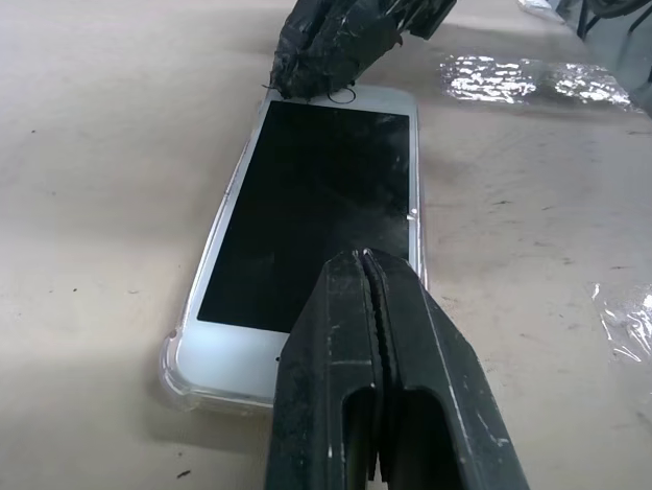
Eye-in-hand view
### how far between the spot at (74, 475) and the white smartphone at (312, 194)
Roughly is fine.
around 89 millimeters

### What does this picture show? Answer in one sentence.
A robot gripper's black jaws reach over a white smartphone in a clear case lying on a light-coloured table.

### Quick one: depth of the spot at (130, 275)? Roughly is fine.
around 110 millimeters

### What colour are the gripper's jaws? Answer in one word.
Black

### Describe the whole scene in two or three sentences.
A white smartphone with a dark screen lies in a clear case on a pale, slightly marked tabletop, with black gripper jaws in front of it. Something wrapped in black material touches the phone's far end. Pieces of shiny clear plastic or tape are on the right side of the table, and part of a dark object, possibly a chair, shows in the top right corner.

